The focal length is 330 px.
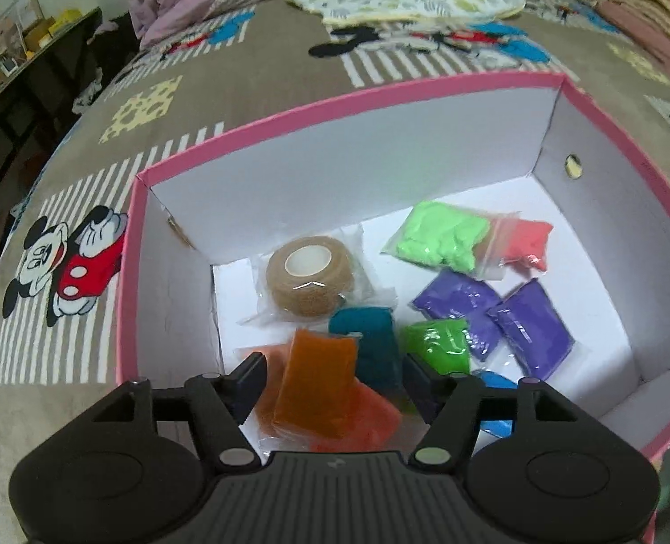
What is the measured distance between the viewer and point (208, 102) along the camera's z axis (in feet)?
1.28

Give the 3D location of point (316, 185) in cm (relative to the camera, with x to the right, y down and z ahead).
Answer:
(-1.2, -5.4, 20.2)

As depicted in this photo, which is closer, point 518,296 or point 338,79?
point 518,296

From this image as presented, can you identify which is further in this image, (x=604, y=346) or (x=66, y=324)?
(x=66, y=324)

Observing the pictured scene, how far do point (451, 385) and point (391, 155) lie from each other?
0.483ft

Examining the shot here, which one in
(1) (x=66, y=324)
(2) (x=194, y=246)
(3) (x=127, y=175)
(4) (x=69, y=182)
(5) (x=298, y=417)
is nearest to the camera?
(5) (x=298, y=417)

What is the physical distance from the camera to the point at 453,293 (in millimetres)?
192

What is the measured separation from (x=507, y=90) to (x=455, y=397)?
0.19 meters

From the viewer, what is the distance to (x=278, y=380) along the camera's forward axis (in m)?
0.18

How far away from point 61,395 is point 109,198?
233 millimetres

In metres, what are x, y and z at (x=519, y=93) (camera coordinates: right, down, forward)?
(0.119, -0.117, 0.169)

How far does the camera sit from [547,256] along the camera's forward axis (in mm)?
209

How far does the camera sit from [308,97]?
0.35m

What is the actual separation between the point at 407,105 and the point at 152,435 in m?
0.19

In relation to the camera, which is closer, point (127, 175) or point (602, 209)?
point (602, 209)

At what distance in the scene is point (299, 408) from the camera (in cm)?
15.6

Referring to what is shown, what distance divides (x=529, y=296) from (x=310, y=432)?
0.488 feet

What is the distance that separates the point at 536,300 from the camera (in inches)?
6.94

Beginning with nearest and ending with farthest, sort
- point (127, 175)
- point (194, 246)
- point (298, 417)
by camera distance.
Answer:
point (298, 417)
point (194, 246)
point (127, 175)

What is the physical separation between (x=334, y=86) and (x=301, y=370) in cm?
33.4

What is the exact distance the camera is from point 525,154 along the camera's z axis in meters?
0.22

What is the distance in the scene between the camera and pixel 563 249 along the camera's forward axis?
0.21 meters

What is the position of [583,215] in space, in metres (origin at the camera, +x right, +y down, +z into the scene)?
(0.187, -0.043, 0.197)
